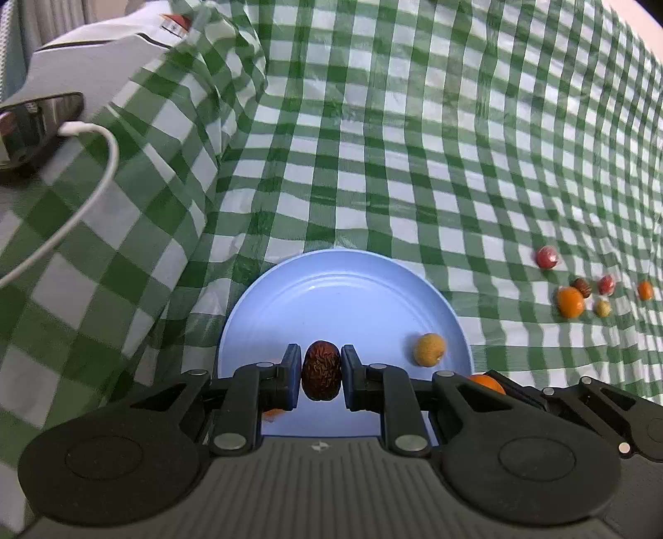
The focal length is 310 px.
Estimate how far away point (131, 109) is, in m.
0.17
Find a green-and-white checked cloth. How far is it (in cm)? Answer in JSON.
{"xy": [414, 145], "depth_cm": 40.6}
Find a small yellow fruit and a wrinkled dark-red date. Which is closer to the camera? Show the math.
Small yellow fruit: at (430, 348), depth ≈ 23.4 cm
Wrinkled dark-red date: at (320, 374), depth ≈ 12.6 cm
Compare the depths: 12.6 < 23.4
Answer: wrinkled dark-red date
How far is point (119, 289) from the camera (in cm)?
15.5
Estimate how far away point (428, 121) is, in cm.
41.4
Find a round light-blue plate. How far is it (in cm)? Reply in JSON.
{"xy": [344, 290], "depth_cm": 26.3}
